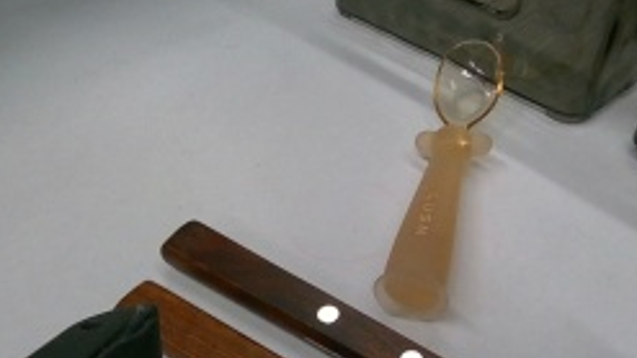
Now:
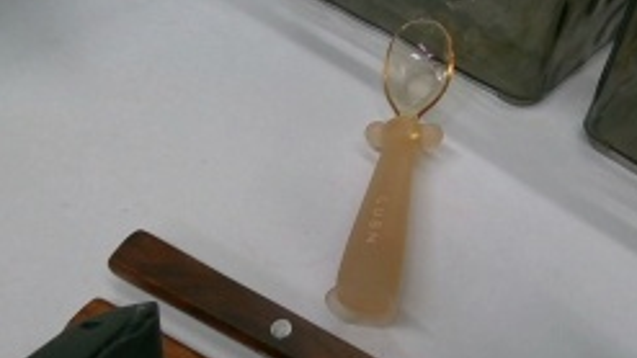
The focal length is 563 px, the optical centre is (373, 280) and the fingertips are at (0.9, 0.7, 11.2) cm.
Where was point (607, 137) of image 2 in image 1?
out of view
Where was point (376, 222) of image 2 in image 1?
[426, 217]
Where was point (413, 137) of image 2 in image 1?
[463, 145]
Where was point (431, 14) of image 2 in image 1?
[482, 36]
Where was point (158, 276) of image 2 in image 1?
[209, 262]
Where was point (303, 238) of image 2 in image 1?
[350, 236]
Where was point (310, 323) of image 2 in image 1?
[357, 310]
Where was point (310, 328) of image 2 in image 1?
[357, 315]
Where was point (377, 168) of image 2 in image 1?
[426, 175]
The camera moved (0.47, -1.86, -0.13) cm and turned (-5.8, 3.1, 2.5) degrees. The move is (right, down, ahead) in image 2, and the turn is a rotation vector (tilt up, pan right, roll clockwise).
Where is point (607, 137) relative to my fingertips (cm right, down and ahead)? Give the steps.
Same point in image 1: out of view, so can't triangulate
Depth by eye ≈ 19.4 cm
Right of the camera = (x − centre x) × depth / focal length = (607 − 373) × 19.4 / 563 = 8.1 cm
Down from the camera = (y − centre y) × depth / focal length = (137 − 280) × 19.4 / 563 = -4.9 cm
From the fingertips = (right, down, depth) − fingertips = (8.1, -4.9, 19.4) − (0.9, 0.7, 11.2) = (7.2, -5.6, 8.2) cm
Between the fingers? no
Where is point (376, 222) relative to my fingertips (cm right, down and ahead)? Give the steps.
Same point in image 1: (426, 217)
Lens distortion: small
Without the rotation = (426, 217) rotated by (5.8, -3.1, -2.5) degrees = (392, 157)
Parallax in y = 157 − 222 = -65 px
Pixels from centre = 157 − 280 = -123 px
Depth = (focal length × move down − pixels from centre × move ahead) / parallax = (563 × (-1.86) − (-123) × (-0.13)) / (-65) = (-1047.18 − 15.99) / (-65) = -1063.17 / (-65) = 16.4 cm
Right of the camera = (x − centre x) × depth / focal length = (376 − 373) × 16.4 / 563 = 0.1 cm
Down from the camera = (y − centre y) × depth / focal length = (222 − 280) × 16.4 / 563 = -1.7 cm
From the fingertips = (right, down, depth) − fingertips = (0.1, -1.7, 16.4) − (0.9, 0.7, 11.2) = (-0.8, -2.4, 5.2) cm
Between the fingers? no
